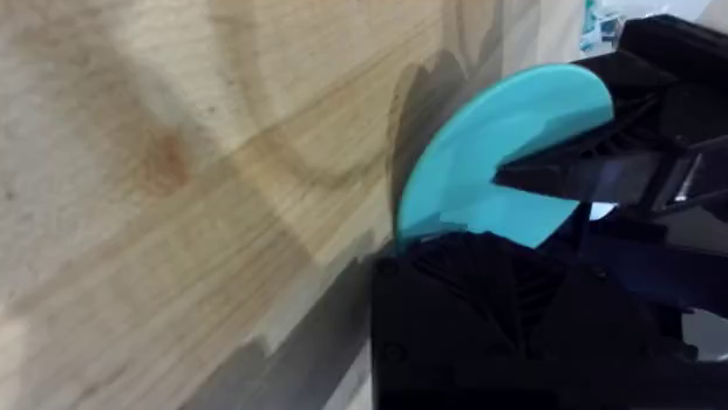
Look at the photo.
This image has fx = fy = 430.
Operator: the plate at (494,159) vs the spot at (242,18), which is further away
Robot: The plate at (494,159)
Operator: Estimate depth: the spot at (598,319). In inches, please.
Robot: 5.5 inches
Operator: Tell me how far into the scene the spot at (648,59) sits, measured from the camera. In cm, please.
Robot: 22.5 centimeters
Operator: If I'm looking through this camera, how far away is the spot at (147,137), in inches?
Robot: 3.0 inches
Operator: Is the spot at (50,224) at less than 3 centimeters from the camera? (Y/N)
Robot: N
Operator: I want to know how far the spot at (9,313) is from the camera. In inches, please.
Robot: 2.5 inches
